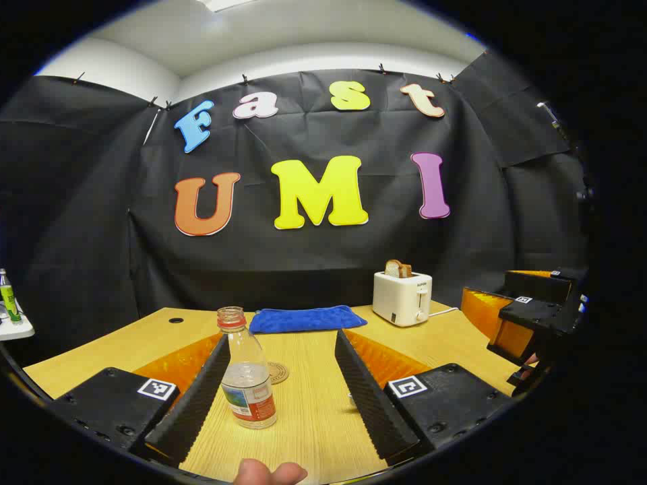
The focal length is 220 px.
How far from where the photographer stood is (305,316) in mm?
599

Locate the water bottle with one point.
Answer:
(246, 378)

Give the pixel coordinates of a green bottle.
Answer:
(8, 296)

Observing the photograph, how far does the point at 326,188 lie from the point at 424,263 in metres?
0.48

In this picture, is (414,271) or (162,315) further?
(414,271)

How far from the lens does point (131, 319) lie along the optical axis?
1.912ft

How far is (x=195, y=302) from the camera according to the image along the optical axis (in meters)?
0.68

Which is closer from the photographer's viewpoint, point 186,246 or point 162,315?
point 162,315

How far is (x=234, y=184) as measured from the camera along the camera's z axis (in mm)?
739

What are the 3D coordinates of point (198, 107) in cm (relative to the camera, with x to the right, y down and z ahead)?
(-60.9, -82.7, 77.6)

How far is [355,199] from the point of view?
29.15 inches

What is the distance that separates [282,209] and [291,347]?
1.639 feet

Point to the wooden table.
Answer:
[321,417]

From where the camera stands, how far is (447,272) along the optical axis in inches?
28.93

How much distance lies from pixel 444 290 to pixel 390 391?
814 millimetres

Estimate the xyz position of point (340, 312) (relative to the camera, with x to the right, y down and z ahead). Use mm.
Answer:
(58, 239, 625)

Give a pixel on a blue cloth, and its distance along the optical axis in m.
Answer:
[305, 318], 0.589 m

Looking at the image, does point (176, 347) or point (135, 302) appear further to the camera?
point (135, 302)

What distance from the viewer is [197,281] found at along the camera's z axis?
2.250ft

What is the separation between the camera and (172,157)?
0.74 metres

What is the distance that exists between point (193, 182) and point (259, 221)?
1.201 feet
